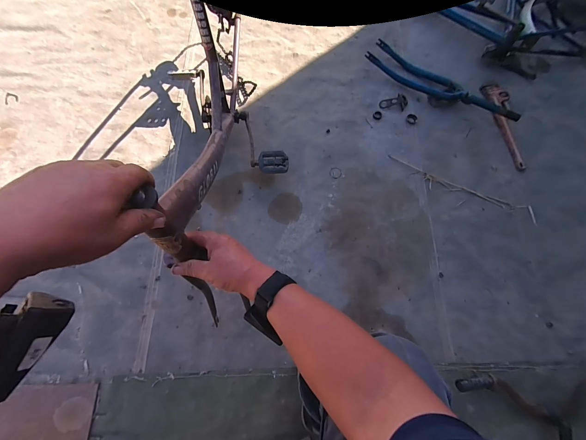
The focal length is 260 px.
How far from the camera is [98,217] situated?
20.4cm

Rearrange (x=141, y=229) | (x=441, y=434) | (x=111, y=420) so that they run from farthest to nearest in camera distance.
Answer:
(x=111, y=420) > (x=141, y=229) > (x=441, y=434)

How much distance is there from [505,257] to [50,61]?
169.0cm

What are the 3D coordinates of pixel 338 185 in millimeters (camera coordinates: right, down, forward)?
(155, -116, 883)

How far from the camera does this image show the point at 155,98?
921mm

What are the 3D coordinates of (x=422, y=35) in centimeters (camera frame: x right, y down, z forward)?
(54.3, -77.5, 109.8)

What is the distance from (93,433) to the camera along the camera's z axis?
0.64m

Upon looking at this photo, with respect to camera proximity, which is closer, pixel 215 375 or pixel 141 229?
pixel 141 229

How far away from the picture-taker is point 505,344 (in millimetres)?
749

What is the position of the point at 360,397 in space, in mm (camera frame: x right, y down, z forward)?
(62, 163, 239)

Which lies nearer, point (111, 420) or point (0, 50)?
point (111, 420)

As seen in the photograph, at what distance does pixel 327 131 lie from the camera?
951 mm

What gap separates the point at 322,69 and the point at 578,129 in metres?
1.05

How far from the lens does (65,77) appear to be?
91.2 centimetres

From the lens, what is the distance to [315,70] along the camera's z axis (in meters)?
1.00

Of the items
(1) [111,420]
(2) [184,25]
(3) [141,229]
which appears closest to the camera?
(3) [141,229]

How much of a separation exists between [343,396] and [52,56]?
1.35m

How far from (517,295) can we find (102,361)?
1202 mm

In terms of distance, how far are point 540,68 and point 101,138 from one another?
172.7 cm

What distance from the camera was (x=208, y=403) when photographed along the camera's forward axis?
663 millimetres

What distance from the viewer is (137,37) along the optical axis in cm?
98.8

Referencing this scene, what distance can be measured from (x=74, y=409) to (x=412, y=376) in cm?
82.7

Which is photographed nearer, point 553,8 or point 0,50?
point 0,50
